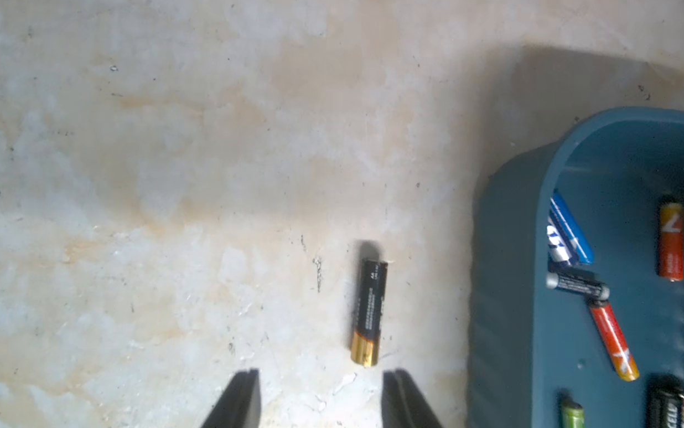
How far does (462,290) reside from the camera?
215mm

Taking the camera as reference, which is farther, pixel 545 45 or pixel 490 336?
pixel 545 45

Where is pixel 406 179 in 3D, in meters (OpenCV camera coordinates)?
(0.035, -0.019, 0.208)

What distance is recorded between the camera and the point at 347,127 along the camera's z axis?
0.201 meters

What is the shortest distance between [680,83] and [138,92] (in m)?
0.331

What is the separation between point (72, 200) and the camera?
0.576 ft

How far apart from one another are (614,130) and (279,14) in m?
0.172

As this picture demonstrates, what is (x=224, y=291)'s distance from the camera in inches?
7.49

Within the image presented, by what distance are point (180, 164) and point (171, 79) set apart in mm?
42

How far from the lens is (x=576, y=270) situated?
22.7 centimetres

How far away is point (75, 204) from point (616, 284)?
11.85 inches

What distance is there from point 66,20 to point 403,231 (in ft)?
0.657

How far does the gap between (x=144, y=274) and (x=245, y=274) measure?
4.9cm

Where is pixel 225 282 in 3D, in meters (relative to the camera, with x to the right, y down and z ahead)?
(-0.060, 0.032, 0.190)

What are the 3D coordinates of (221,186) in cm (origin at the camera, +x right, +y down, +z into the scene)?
(-6.3, -1.4, 18.9)

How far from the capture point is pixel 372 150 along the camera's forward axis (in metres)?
0.204

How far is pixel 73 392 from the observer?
0.178 metres

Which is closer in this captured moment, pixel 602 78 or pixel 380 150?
pixel 380 150

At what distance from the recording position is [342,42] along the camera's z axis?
0.654 feet

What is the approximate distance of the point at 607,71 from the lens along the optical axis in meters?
0.232
